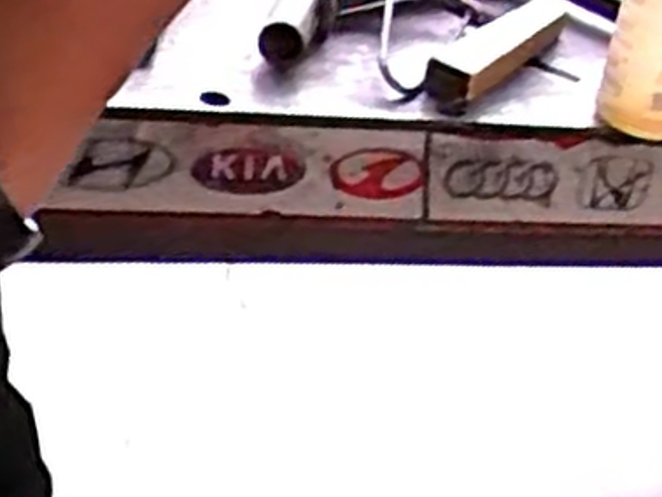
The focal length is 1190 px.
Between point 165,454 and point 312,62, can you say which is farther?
point 165,454

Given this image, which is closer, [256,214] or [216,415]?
[256,214]

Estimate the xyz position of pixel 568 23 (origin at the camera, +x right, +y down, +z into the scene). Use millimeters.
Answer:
(198, -187, 983)

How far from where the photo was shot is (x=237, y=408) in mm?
1530

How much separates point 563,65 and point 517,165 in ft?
0.397

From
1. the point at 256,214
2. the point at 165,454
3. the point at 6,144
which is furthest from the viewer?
the point at 165,454

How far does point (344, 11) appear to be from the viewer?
0.912m

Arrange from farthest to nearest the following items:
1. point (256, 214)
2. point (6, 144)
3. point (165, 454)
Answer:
point (165, 454)
point (256, 214)
point (6, 144)

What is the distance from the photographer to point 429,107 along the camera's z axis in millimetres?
837

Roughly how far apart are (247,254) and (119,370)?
69.0 centimetres

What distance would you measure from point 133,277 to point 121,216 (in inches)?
29.40

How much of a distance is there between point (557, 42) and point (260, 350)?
713 millimetres

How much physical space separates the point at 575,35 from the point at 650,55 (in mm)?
158

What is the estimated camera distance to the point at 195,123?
2.715 ft

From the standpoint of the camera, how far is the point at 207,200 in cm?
85.3

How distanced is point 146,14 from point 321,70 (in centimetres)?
41.7

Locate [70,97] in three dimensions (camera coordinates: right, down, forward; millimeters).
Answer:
(-97, -56, 450)

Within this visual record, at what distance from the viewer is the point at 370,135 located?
85.8cm

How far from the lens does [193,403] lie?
152.6 centimetres

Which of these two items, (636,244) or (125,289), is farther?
(125,289)

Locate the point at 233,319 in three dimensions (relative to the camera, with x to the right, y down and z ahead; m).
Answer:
(-0.127, 0.093, 1.579)

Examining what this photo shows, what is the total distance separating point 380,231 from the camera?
2.969ft

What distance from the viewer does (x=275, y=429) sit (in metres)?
1.524
